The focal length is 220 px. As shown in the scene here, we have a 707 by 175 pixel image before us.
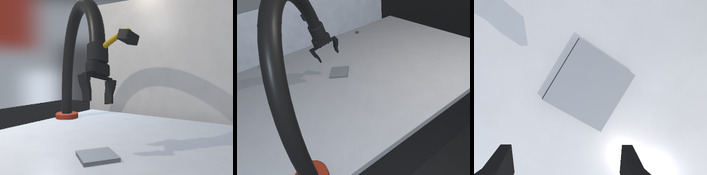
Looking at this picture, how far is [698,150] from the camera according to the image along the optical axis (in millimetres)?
317

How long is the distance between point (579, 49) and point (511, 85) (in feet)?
0.285

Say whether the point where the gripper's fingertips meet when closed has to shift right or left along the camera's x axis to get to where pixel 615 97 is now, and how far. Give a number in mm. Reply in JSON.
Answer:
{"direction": "right", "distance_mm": 46}

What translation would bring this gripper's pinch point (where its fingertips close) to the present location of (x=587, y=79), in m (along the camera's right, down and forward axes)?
(0.012, -0.057, 0.107)

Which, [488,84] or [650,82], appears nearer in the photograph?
[488,84]

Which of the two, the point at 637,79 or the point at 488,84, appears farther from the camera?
the point at 637,79

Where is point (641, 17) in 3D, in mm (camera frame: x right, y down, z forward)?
(62, -85, 267)

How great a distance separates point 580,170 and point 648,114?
11.4cm

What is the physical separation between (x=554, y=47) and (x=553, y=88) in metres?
0.046

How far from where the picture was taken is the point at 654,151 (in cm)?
30.0

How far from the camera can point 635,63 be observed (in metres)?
0.274

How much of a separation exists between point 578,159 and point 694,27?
8.92 inches

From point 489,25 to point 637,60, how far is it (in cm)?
17.4

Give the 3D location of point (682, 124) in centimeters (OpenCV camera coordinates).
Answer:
(12.8, 5.1, 30.4)

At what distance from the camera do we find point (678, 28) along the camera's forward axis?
0.281 m

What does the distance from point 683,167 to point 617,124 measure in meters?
0.125

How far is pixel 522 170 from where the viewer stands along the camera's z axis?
26.3cm

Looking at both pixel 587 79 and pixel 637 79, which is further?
pixel 637 79

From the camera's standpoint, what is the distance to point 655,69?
11.09 inches

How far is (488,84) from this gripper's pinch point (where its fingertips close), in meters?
0.143

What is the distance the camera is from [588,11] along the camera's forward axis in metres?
0.252

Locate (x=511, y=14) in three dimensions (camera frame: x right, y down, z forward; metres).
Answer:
(-0.084, -0.078, 0.234)

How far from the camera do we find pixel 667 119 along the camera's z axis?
0.975 feet

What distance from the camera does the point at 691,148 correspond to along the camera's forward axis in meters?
0.314
